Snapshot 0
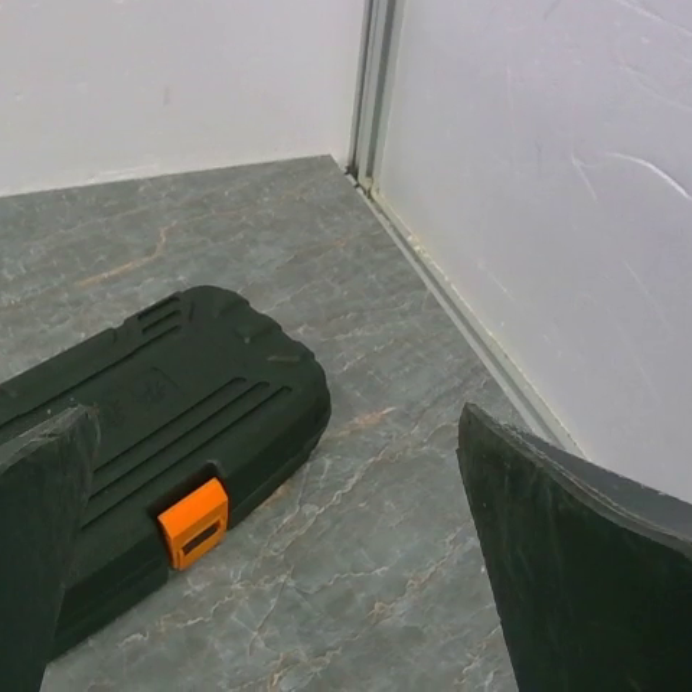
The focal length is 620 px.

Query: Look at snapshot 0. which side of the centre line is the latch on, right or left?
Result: left
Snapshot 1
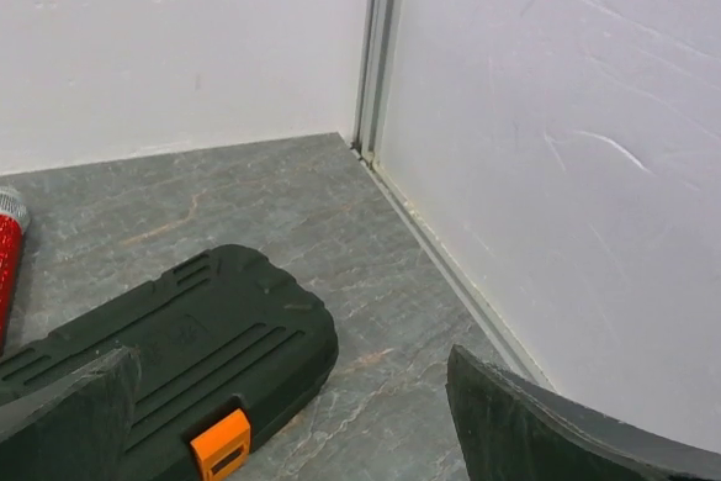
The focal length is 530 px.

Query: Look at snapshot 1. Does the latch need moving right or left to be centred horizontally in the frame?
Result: right
